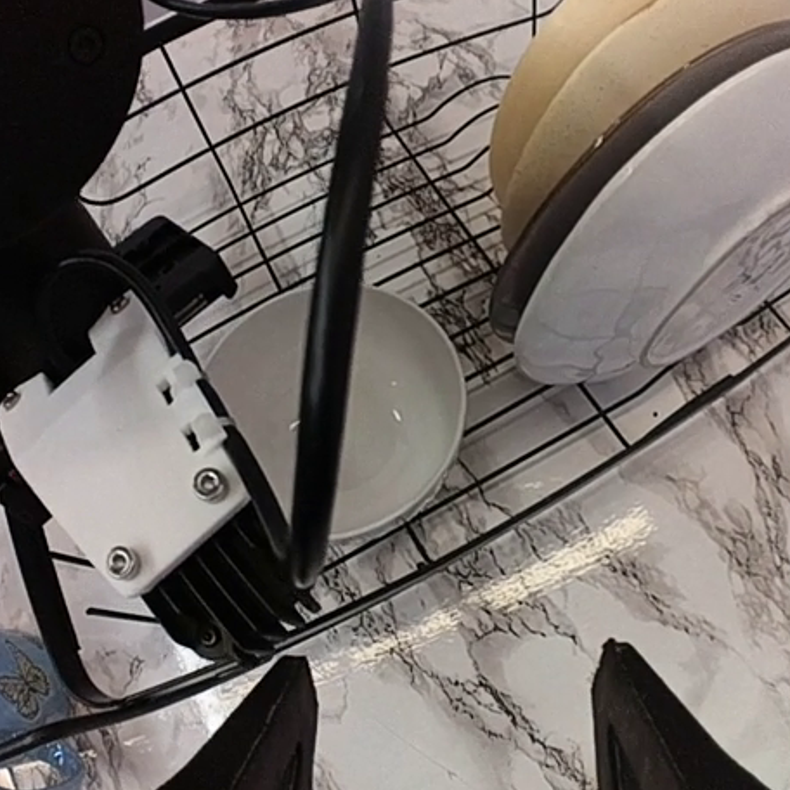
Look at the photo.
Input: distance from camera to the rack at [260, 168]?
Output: 41.6cm
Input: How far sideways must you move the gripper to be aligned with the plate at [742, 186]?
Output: right: 9.3cm
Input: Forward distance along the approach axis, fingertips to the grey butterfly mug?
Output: 6.8cm
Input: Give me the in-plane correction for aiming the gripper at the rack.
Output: left: 13.8cm, then up: 4.4cm
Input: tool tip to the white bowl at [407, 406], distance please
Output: 19.6cm
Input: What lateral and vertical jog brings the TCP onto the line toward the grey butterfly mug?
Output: left: 22.4cm, then down: 15.7cm
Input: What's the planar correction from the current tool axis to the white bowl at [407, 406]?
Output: left: 1.8cm, then down: 5.1cm
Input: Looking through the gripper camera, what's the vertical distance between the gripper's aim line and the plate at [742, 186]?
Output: up: 6.8cm
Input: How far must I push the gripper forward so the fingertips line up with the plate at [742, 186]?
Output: 11.5cm
